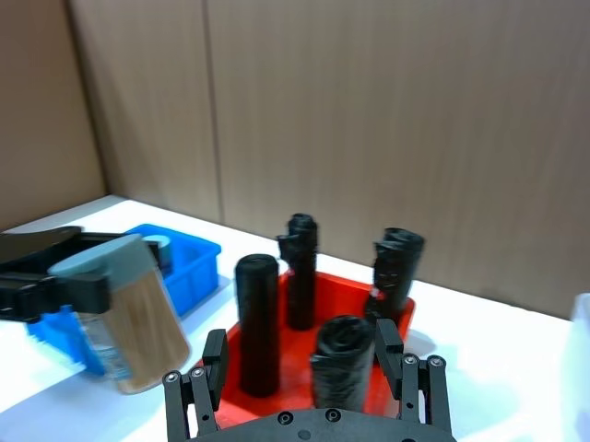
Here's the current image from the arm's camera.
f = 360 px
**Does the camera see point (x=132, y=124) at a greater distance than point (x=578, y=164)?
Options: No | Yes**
Yes

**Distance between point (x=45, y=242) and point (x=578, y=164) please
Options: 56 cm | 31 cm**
56 cm

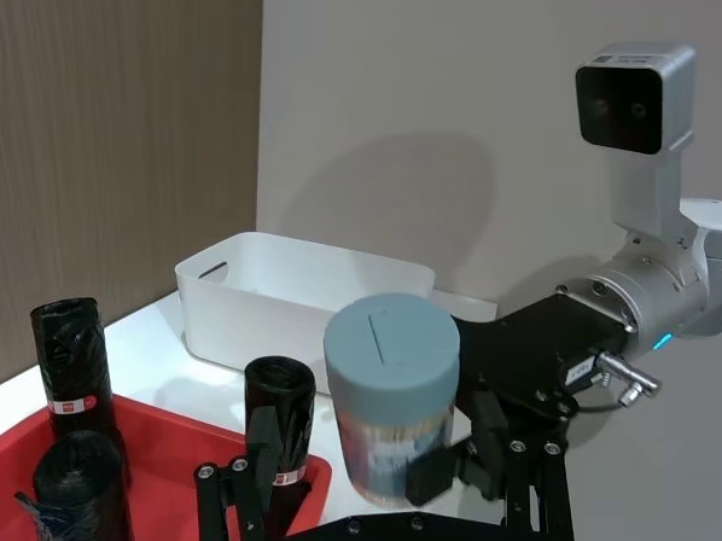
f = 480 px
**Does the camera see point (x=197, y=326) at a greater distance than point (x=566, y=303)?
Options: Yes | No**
Yes

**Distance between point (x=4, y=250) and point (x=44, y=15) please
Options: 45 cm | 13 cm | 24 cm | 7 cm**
24 cm

